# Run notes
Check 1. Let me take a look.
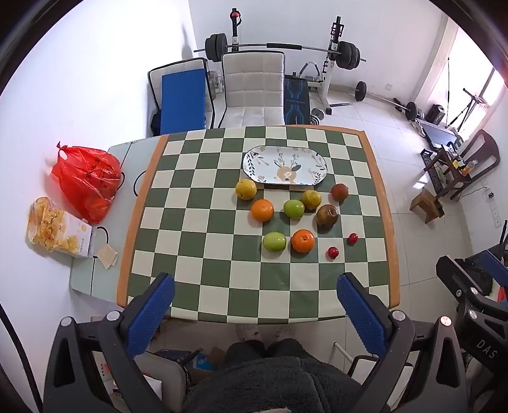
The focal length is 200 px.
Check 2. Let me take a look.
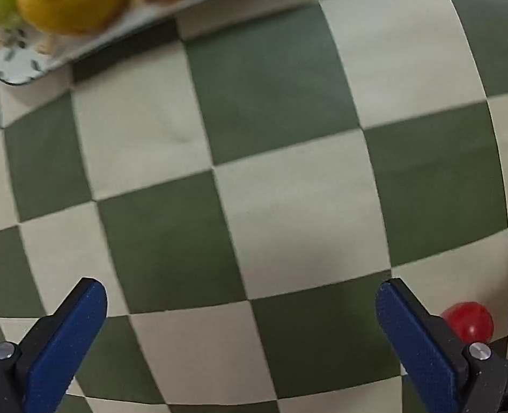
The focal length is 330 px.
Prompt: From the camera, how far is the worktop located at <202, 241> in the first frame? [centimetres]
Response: 54.4 cm

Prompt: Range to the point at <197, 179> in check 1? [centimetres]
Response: 64.1 cm

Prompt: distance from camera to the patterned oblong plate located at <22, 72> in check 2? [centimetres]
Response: 16.0 cm

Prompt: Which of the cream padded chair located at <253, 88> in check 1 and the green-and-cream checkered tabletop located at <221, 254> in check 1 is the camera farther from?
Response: the cream padded chair

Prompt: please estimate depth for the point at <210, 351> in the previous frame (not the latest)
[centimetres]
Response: 92.9 cm

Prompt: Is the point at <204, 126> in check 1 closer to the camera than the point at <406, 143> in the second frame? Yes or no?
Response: no

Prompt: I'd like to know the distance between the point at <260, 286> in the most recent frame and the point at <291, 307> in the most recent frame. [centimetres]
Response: 2.1 cm

